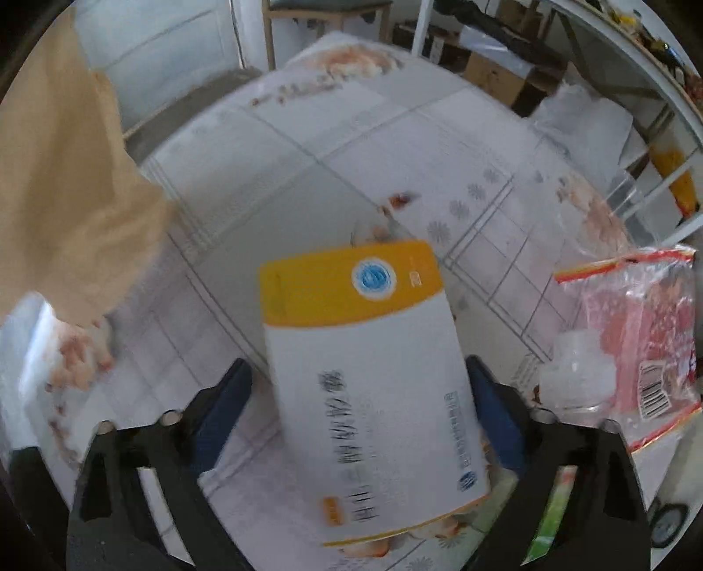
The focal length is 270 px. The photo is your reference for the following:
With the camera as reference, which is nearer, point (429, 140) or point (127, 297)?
point (127, 297)

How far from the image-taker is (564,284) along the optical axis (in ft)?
0.451

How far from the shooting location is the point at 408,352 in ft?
0.316

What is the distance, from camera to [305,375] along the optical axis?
91 millimetres

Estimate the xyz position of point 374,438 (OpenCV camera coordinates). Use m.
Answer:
(0.007, 0.052, 0.086)

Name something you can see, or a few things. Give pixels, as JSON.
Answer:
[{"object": "pink plastic bag", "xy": [637, 326]}, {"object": "green packet", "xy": [552, 526]}, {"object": "small clear bottle", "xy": [575, 373]}]

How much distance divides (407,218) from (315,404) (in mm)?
106

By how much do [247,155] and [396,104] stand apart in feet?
0.405

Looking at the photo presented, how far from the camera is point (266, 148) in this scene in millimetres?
155

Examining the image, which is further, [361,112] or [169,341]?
[361,112]

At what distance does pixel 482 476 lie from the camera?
8.2 cm

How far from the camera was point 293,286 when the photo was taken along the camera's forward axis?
101 millimetres

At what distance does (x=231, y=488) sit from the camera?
0.096 meters

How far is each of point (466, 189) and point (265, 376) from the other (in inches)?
6.27

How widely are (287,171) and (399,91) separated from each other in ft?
0.441

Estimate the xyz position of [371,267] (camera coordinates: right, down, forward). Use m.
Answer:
(0.006, -0.009, 0.105)

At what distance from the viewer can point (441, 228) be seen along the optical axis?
0.476 feet

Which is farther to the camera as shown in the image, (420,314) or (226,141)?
(226,141)
